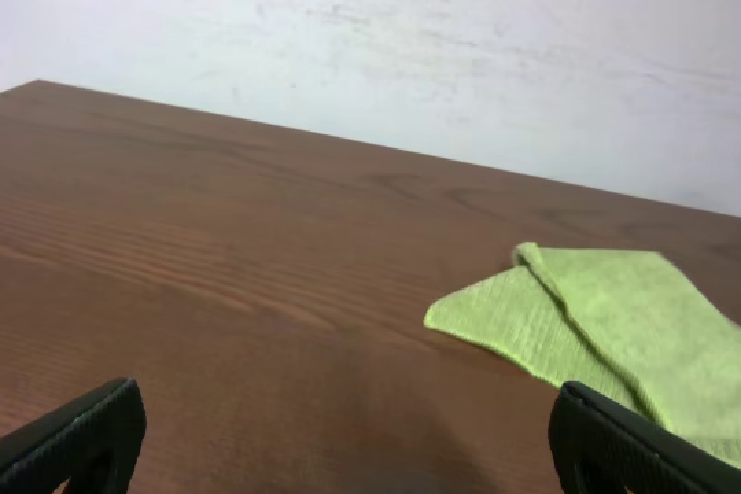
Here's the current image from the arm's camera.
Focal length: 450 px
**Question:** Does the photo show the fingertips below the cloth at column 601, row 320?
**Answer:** yes

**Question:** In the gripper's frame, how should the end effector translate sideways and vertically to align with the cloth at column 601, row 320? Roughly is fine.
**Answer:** right 209 millimeters; down 139 millimeters

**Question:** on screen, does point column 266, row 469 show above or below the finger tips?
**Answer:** below

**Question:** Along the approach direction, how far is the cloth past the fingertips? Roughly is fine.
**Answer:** 227 millimeters

